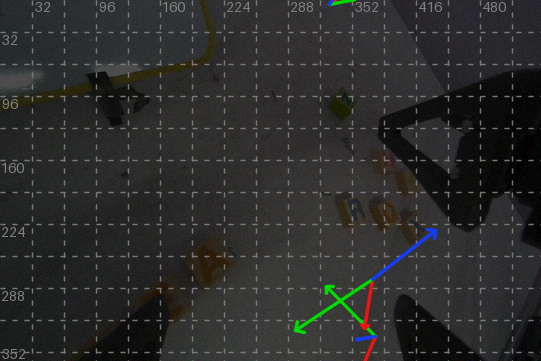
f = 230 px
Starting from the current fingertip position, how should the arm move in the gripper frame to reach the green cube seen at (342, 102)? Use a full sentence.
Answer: The move that takes the tool tip to the green cube seen at (342, 102), in its own frame, is 8.0 cm right, 3.8 cm up and 25.9 cm forward.
